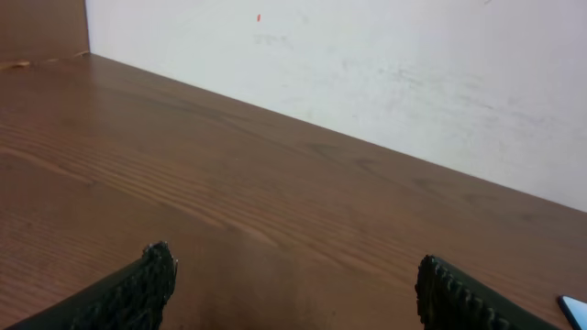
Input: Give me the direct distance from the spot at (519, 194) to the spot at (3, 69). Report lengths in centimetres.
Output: 96.1 centimetres
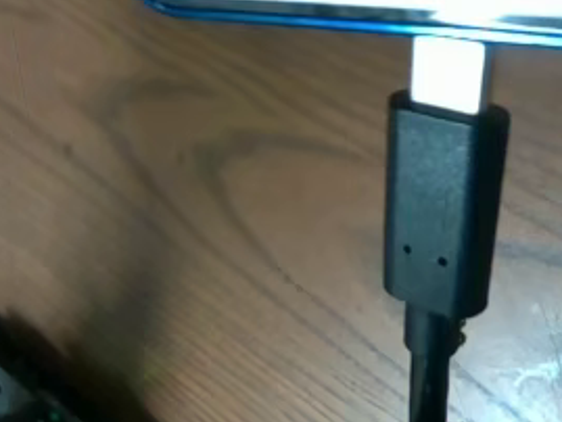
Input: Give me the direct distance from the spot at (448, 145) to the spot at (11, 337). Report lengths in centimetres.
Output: 45.9 centimetres
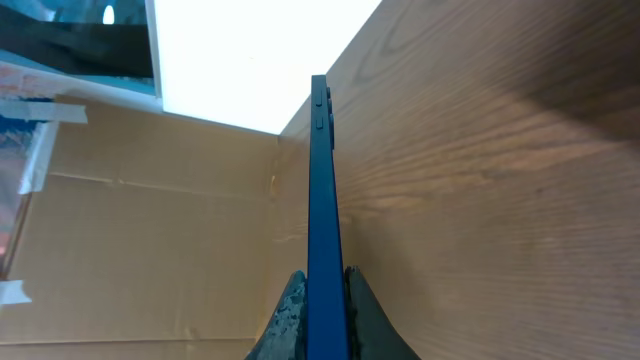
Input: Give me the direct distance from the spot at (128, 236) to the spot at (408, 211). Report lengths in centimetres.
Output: 72.2 centimetres
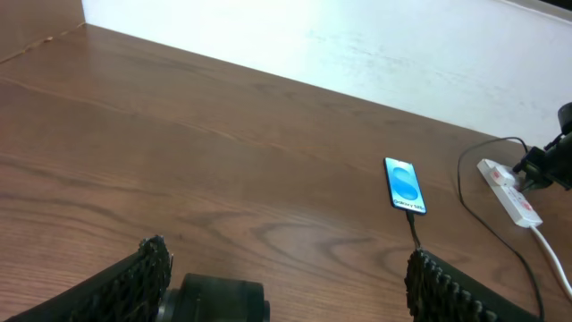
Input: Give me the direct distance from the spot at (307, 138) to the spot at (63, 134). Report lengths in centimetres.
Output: 47.6 centimetres
